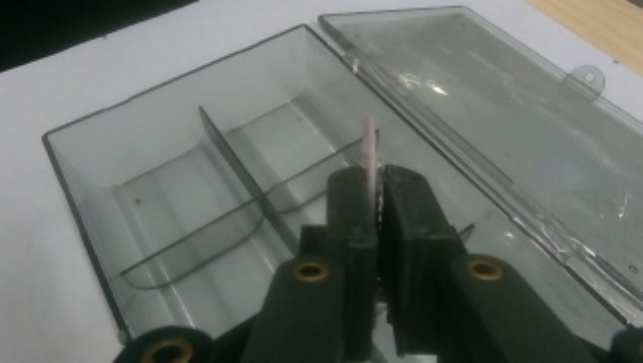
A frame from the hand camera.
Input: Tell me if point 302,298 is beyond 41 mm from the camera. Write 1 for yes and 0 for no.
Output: 1
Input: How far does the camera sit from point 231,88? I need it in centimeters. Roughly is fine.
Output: Approximately 21 cm.
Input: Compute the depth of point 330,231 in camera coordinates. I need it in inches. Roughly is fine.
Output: Approximately 3 in.
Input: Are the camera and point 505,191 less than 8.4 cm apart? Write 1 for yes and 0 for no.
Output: 0
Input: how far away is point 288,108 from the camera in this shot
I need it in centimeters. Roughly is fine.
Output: Approximately 24 cm.
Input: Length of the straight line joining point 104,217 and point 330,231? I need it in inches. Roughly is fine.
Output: Approximately 6 in.
